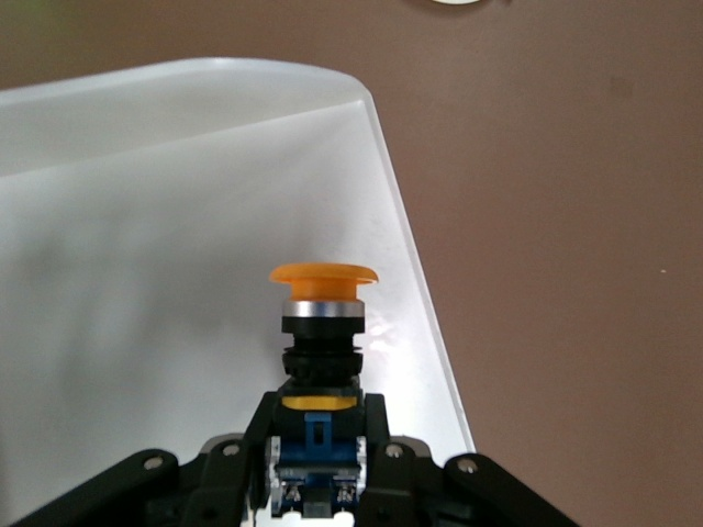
Q: In this picture, how far from the camera is the drawer at (155,220)?
A: 21.1 centimetres
Q: In this picture, how far from the camera is the button at (321,313)?
A: 13.5 centimetres
Q: In this picture, how far from the camera is point (193,405)?
A: 20.4 centimetres
Q: In this picture, how far from the camera is point (122,305)?
A: 20.5 centimetres
Q: In this picture, how far from the camera is point (483,486)?
A: 10.1 centimetres
Q: In this picture, how far from the camera is point (174,355)?
A: 20.5 centimetres
Q: Could you estimate how far point (620,22) is from the camera?
A: 49.3 centimetres
